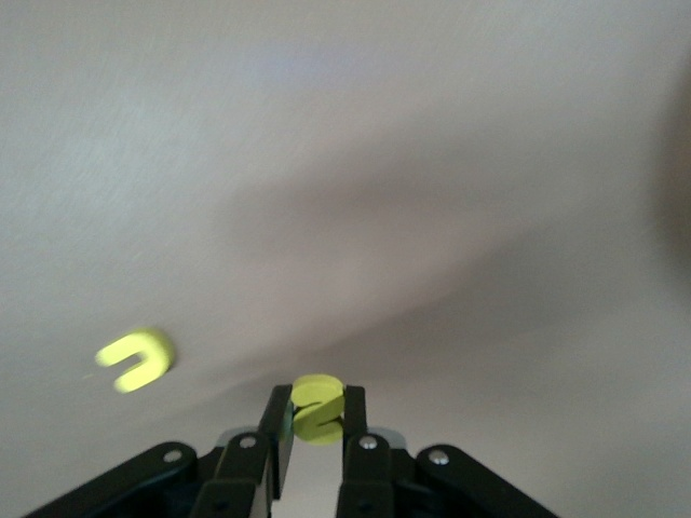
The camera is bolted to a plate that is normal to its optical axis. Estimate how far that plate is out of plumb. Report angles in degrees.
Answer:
77
